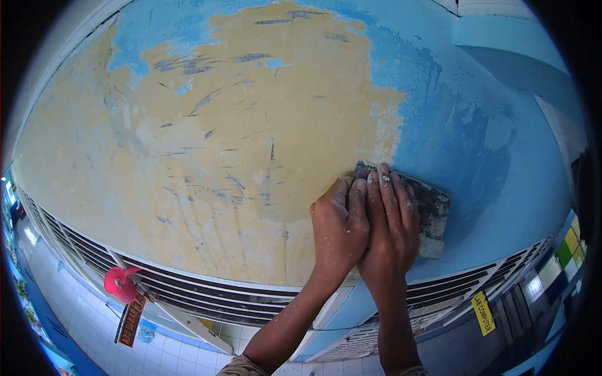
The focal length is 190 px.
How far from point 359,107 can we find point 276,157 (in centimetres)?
12.4

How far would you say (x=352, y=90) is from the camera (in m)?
0.194

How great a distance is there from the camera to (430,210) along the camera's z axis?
258 mm

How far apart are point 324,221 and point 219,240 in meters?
0.234

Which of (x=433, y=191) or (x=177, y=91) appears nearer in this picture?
(x=177, y=91)

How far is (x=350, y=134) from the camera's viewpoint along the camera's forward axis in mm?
227

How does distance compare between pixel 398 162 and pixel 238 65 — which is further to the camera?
pixel 398 162

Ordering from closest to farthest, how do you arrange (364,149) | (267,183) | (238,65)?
(238,65) → (364,149) → (267,183)

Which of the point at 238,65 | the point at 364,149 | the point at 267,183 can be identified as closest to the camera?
the point at 238,65

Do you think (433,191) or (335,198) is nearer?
(335,198)

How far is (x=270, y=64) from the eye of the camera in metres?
0.177

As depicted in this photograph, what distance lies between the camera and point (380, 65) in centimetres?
17.3

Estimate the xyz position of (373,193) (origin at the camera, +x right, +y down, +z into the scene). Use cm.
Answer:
(9.6, -0.2, 23.3)

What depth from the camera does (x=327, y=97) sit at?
0.201 metres

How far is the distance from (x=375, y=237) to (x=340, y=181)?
8.2 cm

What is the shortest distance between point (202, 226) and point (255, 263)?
0.449 ft

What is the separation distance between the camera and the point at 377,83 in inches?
7.35

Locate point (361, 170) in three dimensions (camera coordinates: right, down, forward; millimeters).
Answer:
(84, -34, 248)

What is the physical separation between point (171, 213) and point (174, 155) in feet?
0.424

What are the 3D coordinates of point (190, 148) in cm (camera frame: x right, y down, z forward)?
(-15.2, -6.6, 23.4)

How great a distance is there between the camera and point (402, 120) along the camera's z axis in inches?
8.35

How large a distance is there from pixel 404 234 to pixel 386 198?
0.051m

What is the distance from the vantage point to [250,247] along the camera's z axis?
0.355 meters
